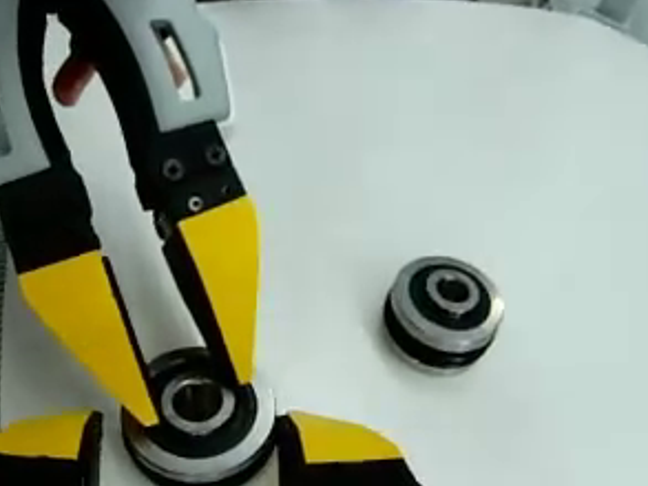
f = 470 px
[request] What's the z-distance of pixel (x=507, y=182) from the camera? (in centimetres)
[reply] ~26.1 cm
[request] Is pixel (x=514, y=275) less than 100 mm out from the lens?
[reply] No
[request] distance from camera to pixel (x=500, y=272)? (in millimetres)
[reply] ~200 mm
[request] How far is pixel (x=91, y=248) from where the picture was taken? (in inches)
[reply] ~3.8 in
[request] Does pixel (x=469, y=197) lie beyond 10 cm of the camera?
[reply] Yes
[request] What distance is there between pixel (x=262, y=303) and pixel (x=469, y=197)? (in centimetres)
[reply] ~13.2 cm
